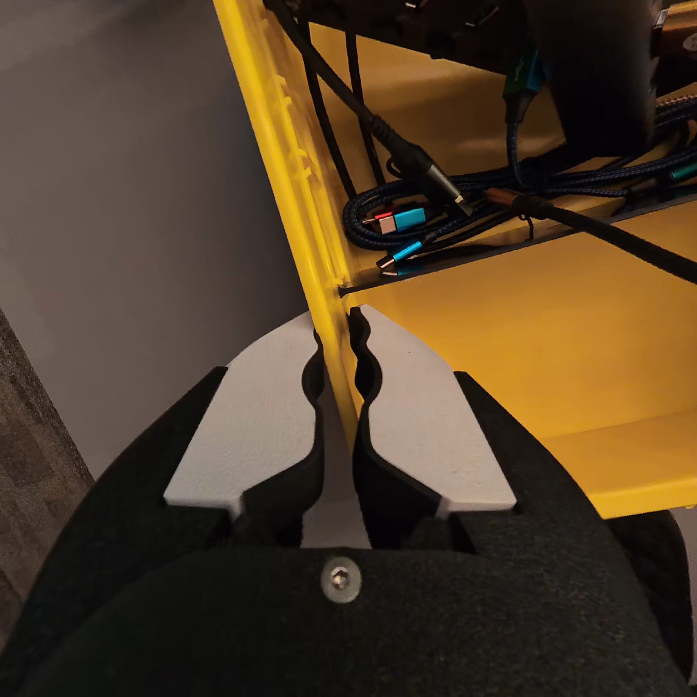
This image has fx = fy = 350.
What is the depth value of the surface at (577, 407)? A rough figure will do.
0.21 m
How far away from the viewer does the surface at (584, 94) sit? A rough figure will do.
0.11 m
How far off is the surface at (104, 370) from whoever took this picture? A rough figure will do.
0.23 m
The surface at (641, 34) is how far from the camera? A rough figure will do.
0.09 m
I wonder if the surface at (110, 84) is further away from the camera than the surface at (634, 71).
Yes
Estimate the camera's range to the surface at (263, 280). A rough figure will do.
0.21 m
